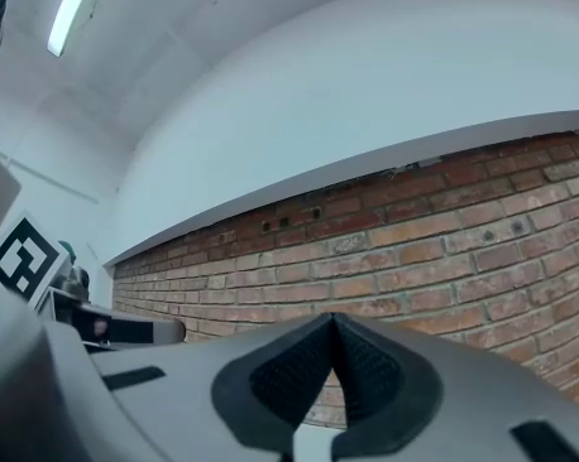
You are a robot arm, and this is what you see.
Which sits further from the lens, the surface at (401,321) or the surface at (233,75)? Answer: surface at (233,75)
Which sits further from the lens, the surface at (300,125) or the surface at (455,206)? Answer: surface at (300,125)
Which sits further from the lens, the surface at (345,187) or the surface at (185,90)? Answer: surface at (185,90)
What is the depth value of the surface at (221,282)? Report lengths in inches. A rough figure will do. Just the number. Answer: 29
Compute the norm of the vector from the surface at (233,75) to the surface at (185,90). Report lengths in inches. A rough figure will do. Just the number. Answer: 39
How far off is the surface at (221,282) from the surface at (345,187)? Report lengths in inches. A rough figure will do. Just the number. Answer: 23
